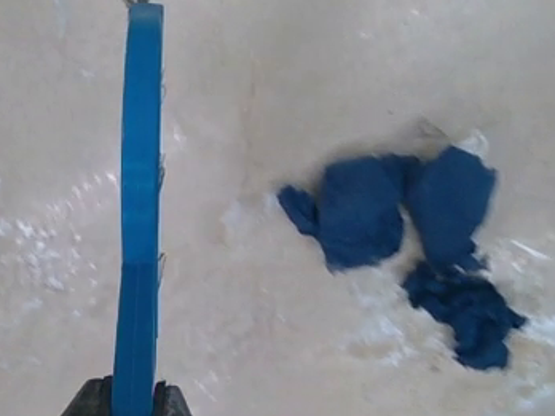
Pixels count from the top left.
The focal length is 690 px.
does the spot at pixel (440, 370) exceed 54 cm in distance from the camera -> nope
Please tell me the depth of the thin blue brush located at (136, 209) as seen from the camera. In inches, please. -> 5.6 in
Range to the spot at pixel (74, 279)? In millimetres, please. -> 336 mm
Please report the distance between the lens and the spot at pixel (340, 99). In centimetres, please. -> 31.0 cm
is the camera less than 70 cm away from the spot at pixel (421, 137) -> yep
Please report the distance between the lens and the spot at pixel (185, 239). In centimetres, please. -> 32.8 cm
